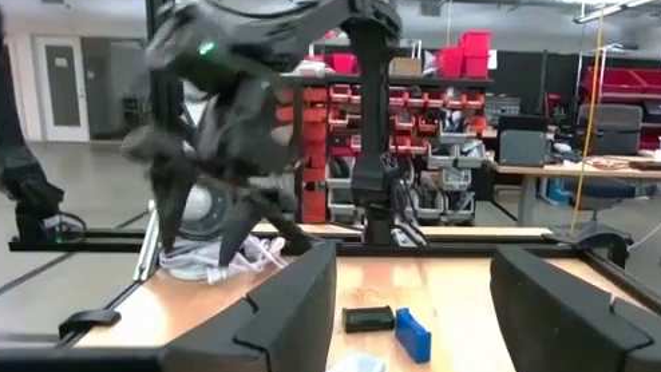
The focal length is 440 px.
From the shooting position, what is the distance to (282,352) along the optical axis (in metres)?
0.07

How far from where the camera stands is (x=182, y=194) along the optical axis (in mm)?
413

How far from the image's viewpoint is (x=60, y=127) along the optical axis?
17.141 feet

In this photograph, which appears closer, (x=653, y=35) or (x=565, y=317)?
(x=565, y=317)

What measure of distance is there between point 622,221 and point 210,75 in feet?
13.17

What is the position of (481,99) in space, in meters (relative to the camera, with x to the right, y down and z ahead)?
(0.827, -0.473, 2.292)

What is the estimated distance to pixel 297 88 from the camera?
2.83 meters

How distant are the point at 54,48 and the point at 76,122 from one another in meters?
0.84

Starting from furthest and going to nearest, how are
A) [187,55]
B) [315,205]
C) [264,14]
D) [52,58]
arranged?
[52,58] → [315,205] → [264,14] → [187,55]

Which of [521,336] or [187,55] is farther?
[187,55]

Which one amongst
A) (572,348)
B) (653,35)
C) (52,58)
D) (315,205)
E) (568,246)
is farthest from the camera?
(52,58)

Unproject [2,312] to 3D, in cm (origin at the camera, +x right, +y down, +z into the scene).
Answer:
(-169.6, 65.6, 238.0)

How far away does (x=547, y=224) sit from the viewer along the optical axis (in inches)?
132.22

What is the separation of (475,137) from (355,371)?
7.081 ft

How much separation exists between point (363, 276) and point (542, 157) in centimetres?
189.8

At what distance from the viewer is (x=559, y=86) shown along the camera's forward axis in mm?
3962

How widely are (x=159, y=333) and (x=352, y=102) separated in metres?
2.42

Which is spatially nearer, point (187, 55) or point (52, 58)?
point (187, 55)

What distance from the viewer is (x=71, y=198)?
3.88m

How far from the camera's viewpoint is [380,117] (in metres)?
0.71

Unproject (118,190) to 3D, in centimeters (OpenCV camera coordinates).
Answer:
(-191.2, 4.2, 408.5)

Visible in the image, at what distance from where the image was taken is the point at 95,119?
205.29 inches

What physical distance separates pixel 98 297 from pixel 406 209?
2.34m
